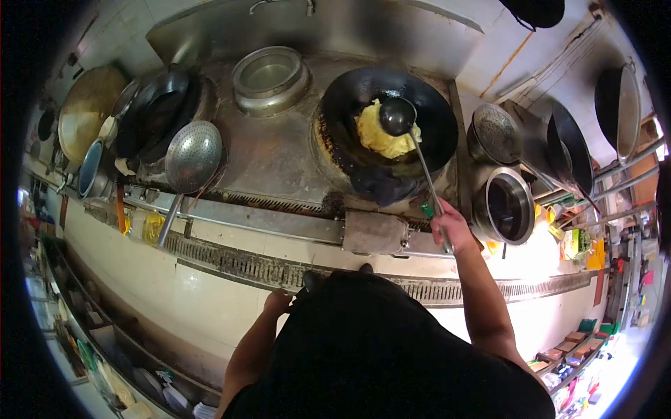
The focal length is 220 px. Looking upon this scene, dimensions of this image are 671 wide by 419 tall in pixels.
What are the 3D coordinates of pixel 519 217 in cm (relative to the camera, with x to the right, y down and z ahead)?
(69.6, 3.9, 65.9)

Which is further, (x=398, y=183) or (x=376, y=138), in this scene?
(x=376, y=138)

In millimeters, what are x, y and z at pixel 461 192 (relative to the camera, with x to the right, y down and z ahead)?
(451, -61, 761)

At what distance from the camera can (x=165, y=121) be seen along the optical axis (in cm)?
59.5

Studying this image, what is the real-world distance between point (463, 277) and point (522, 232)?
479mm

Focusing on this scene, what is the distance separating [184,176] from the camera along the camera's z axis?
66.8 centimetres

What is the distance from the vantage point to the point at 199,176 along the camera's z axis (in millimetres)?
685

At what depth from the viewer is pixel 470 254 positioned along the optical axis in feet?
1.382

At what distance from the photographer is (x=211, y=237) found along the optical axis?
4.343 ft

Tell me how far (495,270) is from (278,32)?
2.206 meters

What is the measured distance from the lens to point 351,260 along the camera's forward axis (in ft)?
4.588

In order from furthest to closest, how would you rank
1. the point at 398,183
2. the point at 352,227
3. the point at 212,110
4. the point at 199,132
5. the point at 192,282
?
the point at 192,282 → the point at 212,110 → the point at 199,132 → the point at 352,227 → the point at 398,183

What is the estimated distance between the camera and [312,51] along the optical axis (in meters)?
0.857

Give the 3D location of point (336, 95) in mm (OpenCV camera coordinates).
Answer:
(-36, -379, 653)

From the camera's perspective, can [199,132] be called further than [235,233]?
No

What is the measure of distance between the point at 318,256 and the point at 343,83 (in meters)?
1.059

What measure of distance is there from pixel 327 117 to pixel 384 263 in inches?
41.62

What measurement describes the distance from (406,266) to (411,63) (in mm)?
1243

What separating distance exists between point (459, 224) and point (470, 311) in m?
0.207

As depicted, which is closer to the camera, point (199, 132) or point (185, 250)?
point (199, 132)

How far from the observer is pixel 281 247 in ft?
4.466

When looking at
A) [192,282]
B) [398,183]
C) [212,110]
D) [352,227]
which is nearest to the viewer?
[398,183]

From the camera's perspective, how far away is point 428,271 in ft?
4.543
